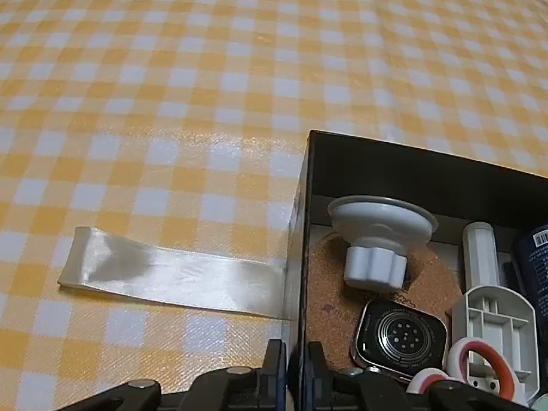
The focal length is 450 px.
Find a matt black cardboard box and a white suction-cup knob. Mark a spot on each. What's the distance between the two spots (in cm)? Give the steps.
Matt black cardboard box: pixel (458, 190), depth ≈ 23.3 cm
White suction-cup knob: pixel (381, 230), depth ≈ 20.6 cm
Difference in the image plane ≈ 5.4 cm
Depth difference = 23.3 - 20.6 = 2.7 cm
Straight-line distance = √(difference in the image plane² + depth difference²) = √(5.4² + 2.7²) = 6.0 cm
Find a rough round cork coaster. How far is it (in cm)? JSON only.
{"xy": [334, 306], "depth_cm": 22.2}
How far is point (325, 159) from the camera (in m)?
0.220
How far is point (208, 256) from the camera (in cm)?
23.4
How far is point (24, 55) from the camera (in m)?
0.296
